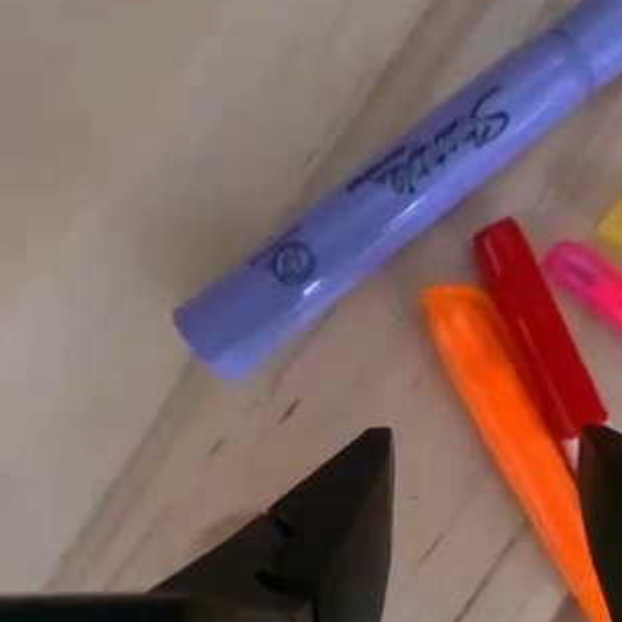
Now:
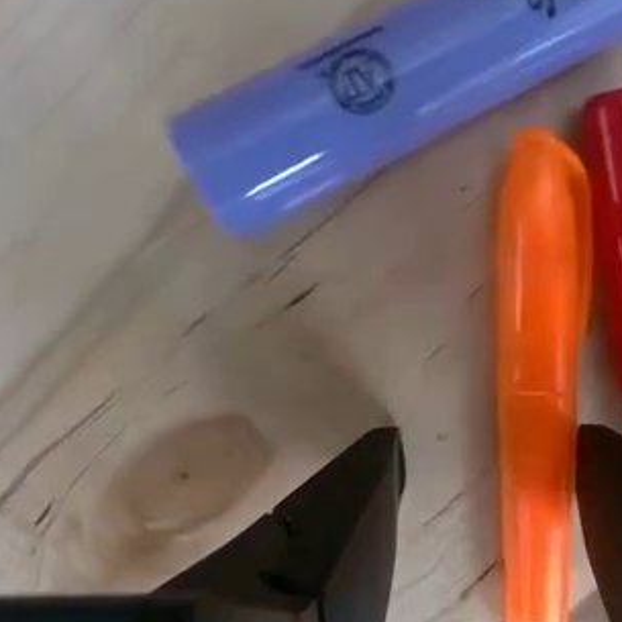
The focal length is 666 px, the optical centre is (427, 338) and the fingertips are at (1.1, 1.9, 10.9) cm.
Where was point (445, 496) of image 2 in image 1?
[431, 534]
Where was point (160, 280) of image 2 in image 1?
[189, 417]
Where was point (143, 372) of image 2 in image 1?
[190, 483]
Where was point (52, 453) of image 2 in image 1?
[138, 550]
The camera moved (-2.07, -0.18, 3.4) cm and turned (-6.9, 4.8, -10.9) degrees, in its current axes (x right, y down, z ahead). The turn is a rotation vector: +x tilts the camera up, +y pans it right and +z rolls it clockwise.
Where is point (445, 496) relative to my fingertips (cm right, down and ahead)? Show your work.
Match in image 1: (431, 534)
Lens distortion: small
With the camera's turn undone = (431, 534) rotated by (6.9, -4.8, 10.9) degrees = (347, 443)
Parallax in x = 347 - 445 = -98 px
Pixels from centre = 347 - 427 = -80 px
Depth = (focal length * move right - pixels from centre * move ahead) / parallax = (666 * (-2.07) - (-80) * 3.4) / (-98) = (-1378.62 - (-272)) / (-98) = -1106.62 / (-98) = 11.3 cm
Right of the camera = (x - centre x) * depth / focal length = (445 - 427) * 11.3 / 666 = 0.3 cm
Down from the camera = (y - centre y) * depth / focal length = (496 - 338) * 11.3 / 666 = 2.7 cm
From the fingertips = (right, down, depth) - fingertips = (0.3, 2.7, 11.3) - (1.1, 1.9, 10.9) = (-0.8, 0.8, 0.4) cm
Between the fingers? yes
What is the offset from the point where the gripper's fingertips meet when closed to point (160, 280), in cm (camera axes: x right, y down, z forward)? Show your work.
Match in image 1: (189, 417)
Lens distortion: small
With the camera's turn undone = (189, 417) rotated by (6.9, -4.8, 10.9) degrees = (122, 285)
Parallax in x = 122 - 160 = -38 px
Pixels from centre = 122 - 427 = -305 px
Depth = (focal length * move right - pixels from centre * move ahead) / parallax = (666 * (-2.07) - (-305) * 3.4) / (-38) = (-1378.62 - (-1037)) / (-38) = -341.62 / (-38) = 9.0 cm
Right of the camera = (x - centre x) * depth / focal length = (160 - 427) * 9.0 / 666 = -3.6 cm
Down from the camera = (y - centre y) * depth / focal length = (280 - 338) * 9.0 / 666 = -0.8 cm
From the fingertips = (right, down, depth) - fingertips = (-3.6, -0.8, 9.0) - (1.1, 1.9, 10.9) = (-4.7, -2.7, -1.9) cm
Between the fingers? no
